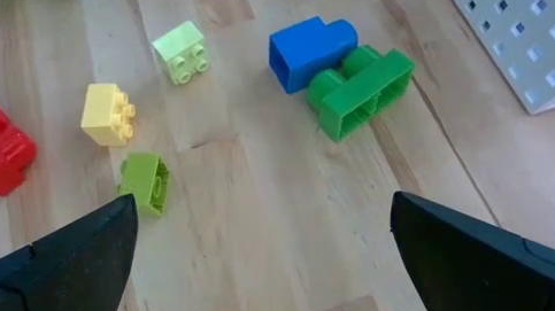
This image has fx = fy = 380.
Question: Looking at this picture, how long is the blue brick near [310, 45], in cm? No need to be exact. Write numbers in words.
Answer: Six centimetres.

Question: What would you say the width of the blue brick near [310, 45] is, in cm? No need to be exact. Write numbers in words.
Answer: Four centimetres.

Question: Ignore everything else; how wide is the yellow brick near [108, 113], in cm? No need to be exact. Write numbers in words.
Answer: Four centimetres.

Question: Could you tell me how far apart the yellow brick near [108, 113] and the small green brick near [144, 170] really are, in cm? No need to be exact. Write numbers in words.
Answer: Five centimetres.

